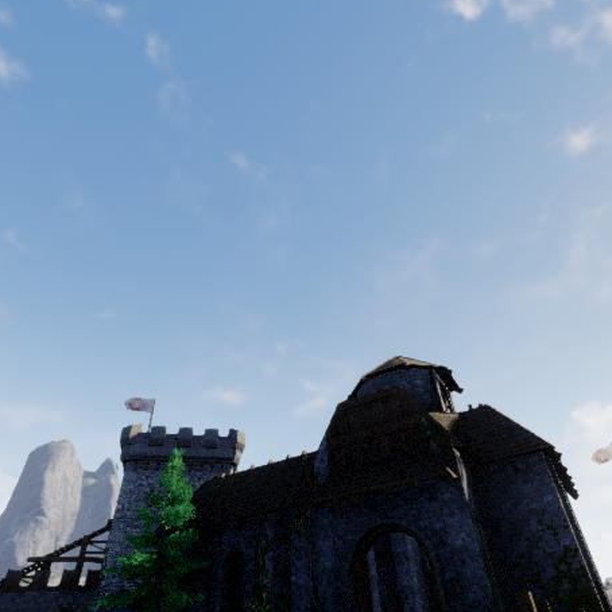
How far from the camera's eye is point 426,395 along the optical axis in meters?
22.3

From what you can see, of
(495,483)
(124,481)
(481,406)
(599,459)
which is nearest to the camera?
(495,483)

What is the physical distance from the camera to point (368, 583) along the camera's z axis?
635 inches

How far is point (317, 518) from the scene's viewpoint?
1783 centimetres

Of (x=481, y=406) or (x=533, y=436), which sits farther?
(x=481, y=406)

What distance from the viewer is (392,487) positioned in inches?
640

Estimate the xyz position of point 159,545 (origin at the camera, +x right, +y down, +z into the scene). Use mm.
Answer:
(-7315, 12201, 22295)

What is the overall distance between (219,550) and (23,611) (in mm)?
23662

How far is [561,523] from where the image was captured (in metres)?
15.9

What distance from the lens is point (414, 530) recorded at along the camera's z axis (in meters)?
15.4

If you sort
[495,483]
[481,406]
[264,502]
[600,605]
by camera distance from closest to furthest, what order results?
[600,605] < [495,483] < [481,406] < [264,502]

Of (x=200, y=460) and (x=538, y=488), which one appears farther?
(x=200, y=460)

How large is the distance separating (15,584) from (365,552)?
116 feet

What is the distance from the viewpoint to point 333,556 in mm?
16691

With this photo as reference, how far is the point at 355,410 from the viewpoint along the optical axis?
64.5 ft

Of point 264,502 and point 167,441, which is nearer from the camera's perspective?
point 264,502

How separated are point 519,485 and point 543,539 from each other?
1.95 m

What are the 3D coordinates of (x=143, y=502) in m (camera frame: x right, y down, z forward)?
(-14.54, 17.94, 39.83)

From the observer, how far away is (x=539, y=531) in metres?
16.1

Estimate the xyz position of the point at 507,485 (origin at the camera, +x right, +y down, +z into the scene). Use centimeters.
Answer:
(822, 744, 1743)

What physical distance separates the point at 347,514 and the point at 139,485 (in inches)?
1179

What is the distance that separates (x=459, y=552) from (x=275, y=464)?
43.2ft

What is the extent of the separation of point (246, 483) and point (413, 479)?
41.8 ft
